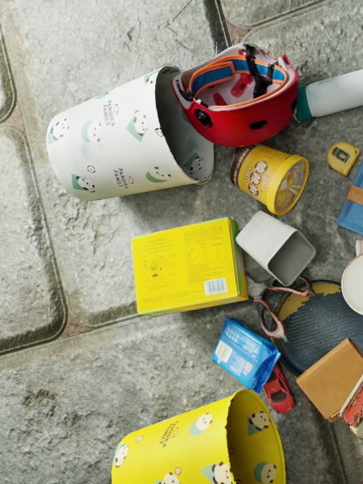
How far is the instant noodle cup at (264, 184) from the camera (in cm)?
117.1
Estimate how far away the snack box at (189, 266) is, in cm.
119.8
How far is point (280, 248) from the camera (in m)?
1.108
